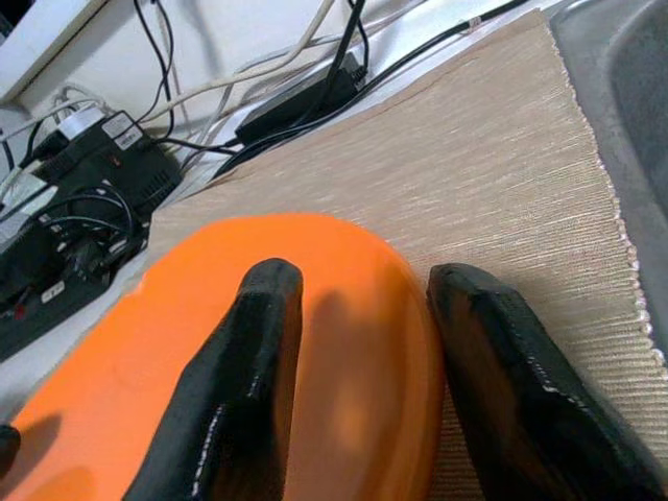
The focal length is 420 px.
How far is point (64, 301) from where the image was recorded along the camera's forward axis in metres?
0.367

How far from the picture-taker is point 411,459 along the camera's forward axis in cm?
8.6

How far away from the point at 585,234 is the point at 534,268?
0.018 metres

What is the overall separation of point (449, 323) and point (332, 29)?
0.381m

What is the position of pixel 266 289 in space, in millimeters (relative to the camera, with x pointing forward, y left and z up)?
(81, 13, -9)

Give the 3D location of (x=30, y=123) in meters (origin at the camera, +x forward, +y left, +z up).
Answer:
(0.539, 0.398, 0.157)

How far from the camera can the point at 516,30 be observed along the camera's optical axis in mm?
259

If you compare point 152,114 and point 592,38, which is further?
point 152,114

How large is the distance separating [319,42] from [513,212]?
0.329m

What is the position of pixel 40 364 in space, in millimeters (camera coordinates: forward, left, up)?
(325, 233, -95)

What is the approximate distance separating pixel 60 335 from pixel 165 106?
0.957 ft

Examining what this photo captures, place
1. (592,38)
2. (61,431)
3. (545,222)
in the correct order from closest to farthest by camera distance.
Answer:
(545,222), (61,431), (592,38)

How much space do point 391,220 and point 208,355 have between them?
0.131 metres

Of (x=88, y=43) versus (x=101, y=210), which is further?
(x=88, y=43)

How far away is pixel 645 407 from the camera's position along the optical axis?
81mm

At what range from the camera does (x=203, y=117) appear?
20.30 inches

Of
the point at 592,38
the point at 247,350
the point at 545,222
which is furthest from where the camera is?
the point at 592,38

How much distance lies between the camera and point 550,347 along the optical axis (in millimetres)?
67

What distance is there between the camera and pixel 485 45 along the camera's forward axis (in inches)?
10.80

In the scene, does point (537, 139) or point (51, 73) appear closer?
point (537, 139)

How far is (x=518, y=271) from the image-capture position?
0.123m

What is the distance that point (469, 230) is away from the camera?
150 mm

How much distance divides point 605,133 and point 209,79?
444 mm
